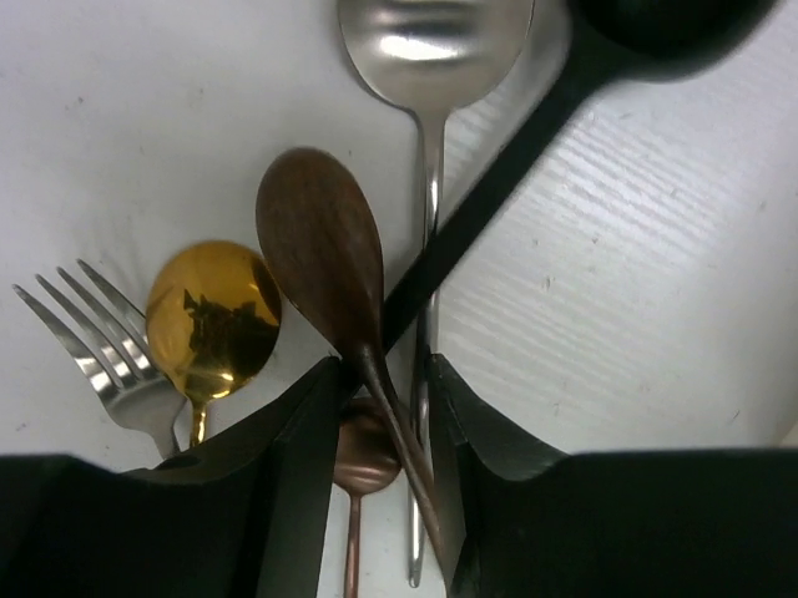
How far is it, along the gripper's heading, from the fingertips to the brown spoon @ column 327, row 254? 0.7cm
